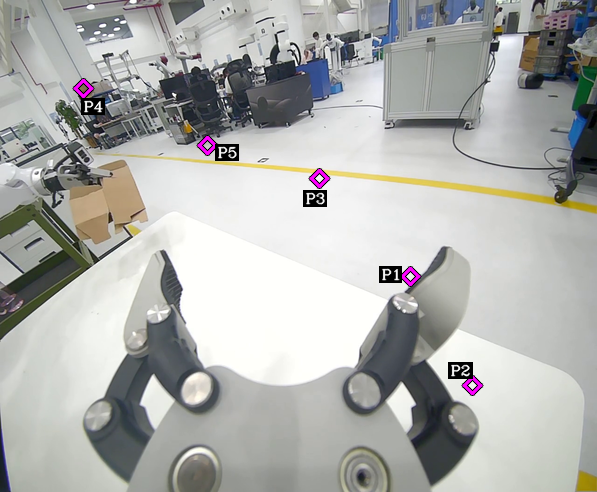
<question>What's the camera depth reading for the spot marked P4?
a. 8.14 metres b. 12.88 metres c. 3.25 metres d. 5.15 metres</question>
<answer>c. 3.25 metres</answer>
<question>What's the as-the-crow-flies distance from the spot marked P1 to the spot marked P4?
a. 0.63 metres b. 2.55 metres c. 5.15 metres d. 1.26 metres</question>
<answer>c. 5.15 metres</answer>
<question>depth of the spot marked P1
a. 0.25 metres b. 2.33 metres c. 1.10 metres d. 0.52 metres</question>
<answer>c. 1.10 metres</answer>
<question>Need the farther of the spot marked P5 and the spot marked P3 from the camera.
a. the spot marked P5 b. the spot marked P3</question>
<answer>a. the spot marked P5</answer>
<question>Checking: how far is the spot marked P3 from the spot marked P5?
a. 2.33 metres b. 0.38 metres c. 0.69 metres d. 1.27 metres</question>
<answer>a. 2.33 metres</answer>
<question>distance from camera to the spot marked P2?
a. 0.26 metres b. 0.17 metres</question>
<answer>a. 0.26 metres</answer>
